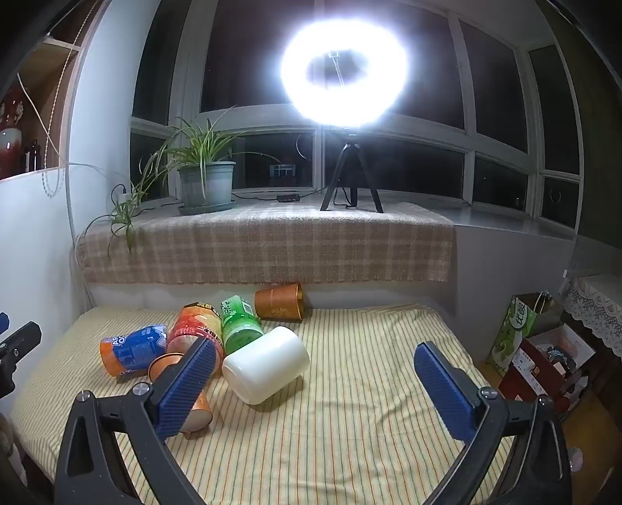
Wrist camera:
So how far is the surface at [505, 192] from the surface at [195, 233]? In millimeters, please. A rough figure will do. About 1778 mm
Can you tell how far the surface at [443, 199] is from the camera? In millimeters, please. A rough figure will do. About 1201 mm
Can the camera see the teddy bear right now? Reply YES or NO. NO
